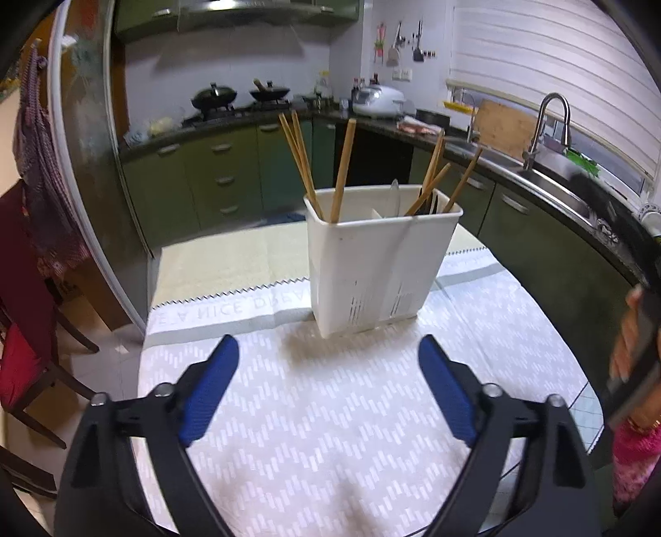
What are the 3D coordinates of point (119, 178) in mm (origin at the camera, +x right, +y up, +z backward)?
(-1197, 540, -1013)

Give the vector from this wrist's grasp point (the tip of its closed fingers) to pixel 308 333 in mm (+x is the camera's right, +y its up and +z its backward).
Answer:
(-23, -37, -162)

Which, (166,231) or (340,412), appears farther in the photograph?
(166,231)

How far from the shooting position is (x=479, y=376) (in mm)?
245

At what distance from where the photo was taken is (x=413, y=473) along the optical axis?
0.170 m

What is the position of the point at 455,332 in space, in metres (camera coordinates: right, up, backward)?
(0.165, -0.078, -0.294)

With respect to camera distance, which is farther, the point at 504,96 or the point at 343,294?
the point at 504,96

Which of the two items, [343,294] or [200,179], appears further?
[200,179]

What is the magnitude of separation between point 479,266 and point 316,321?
313 millimetres

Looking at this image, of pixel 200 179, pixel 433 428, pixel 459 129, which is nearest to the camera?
pixel 433 428

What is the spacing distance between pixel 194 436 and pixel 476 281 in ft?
1.382

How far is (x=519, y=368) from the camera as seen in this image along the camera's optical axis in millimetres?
244

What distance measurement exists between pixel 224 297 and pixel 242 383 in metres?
0.133

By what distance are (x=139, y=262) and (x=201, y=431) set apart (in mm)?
1535

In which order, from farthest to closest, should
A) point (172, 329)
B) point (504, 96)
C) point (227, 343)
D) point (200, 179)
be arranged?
point (200, 179)
point (504, 96)
point (172, 329)
point (227, 343)

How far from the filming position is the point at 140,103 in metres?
1.134

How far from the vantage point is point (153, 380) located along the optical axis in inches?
8.86

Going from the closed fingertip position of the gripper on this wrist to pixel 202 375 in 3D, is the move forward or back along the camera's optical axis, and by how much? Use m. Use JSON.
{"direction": "back", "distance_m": 0.052}

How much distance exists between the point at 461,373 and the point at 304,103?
2.110 metres

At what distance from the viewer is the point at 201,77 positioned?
1.280 m

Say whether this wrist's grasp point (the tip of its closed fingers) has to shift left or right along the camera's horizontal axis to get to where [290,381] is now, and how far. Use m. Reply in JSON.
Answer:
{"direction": "left", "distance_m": 0.039}

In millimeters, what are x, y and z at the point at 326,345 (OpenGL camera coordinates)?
(-2, -83, -281)

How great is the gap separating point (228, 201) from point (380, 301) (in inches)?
61.72

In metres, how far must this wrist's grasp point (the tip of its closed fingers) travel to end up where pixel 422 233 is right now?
0.132

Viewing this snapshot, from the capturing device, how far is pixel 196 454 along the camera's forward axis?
17.2cm

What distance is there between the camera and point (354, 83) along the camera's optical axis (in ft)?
5.020

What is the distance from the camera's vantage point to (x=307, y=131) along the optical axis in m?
1.522
